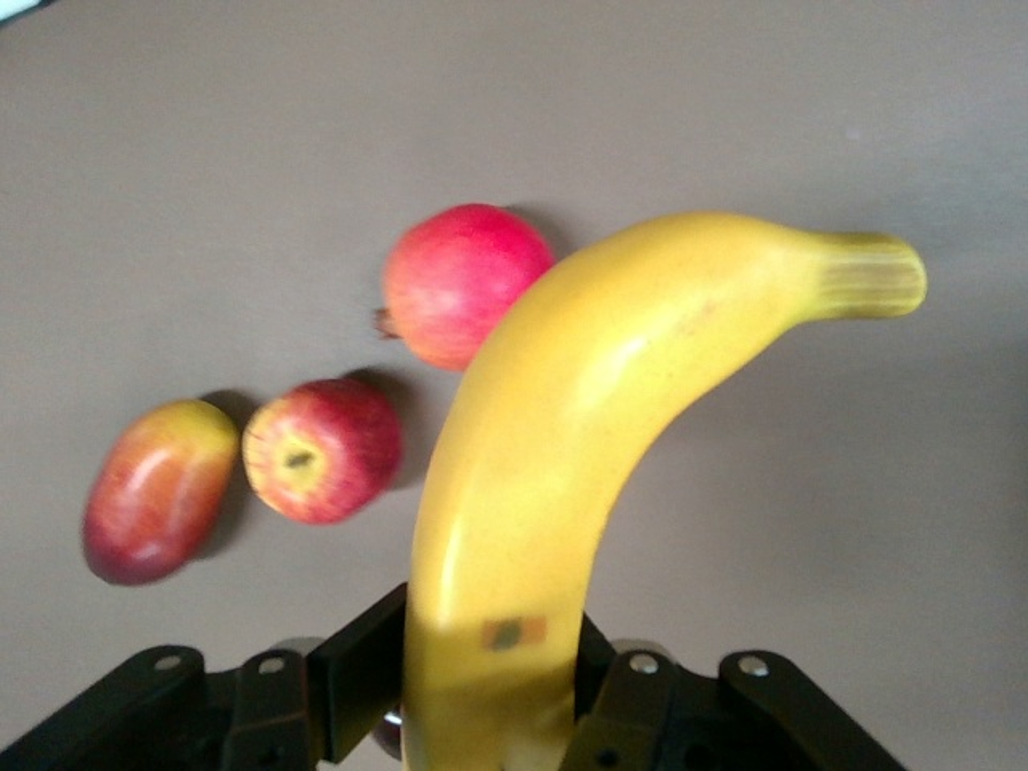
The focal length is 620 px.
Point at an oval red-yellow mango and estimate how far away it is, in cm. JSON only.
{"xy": [156, 487], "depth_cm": 32.1}
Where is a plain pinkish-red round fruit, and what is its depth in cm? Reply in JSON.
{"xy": [465, 281], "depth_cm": 24.9}
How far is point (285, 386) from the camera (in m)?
0.35
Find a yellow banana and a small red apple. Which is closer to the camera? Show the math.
Yellow banana: at (609, 416), depth ≈ 10.6 cm
Small red apple: at (322, 450), depth ≈ 28.3 cm
Comparison: 10.6 < 28.3
Closer: yellow banana
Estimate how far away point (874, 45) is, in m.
0.27
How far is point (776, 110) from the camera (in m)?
0.28
